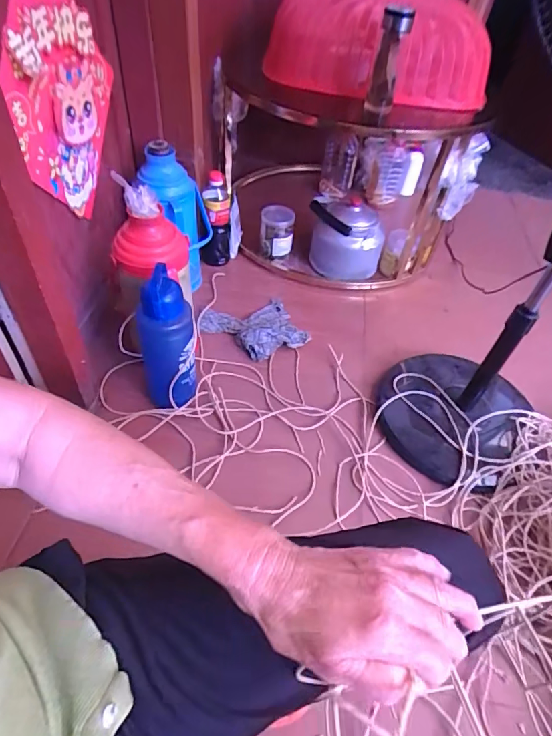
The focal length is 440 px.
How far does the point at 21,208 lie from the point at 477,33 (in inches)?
44.61

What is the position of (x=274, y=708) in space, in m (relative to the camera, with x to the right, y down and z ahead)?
(-0.001, 0.266, 0.344)

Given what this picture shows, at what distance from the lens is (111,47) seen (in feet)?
2.648

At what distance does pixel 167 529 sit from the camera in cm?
30.2

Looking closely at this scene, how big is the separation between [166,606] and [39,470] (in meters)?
0.144

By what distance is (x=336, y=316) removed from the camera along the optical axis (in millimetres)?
1226

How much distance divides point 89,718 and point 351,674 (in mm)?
173

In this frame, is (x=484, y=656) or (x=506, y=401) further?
(x=506, y=401)

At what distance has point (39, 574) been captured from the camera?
366 mm

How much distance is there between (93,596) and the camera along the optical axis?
34.6cm

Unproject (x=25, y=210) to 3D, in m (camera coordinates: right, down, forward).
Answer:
(-0.350, -0.221, 0.619)

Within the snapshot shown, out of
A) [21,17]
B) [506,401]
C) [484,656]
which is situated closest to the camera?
[21,17]

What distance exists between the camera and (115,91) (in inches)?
35.50

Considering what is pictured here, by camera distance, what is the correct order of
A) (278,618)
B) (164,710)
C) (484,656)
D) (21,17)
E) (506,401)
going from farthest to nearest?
(506,401) → (484,656) → (21,17) → (164,710) → (278,618)

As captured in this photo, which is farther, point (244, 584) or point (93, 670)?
point (93, 670)

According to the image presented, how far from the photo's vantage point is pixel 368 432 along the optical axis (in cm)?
95.2

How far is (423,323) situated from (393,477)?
49.0cm

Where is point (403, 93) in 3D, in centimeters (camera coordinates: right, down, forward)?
(28.5, -61.1, 98.5)

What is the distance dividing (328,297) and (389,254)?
8.33 inches

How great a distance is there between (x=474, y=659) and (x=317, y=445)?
1.430 ft

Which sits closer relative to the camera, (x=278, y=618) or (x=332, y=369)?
(x=278, y=618)

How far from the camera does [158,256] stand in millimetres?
839

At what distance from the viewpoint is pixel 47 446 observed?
313 mm
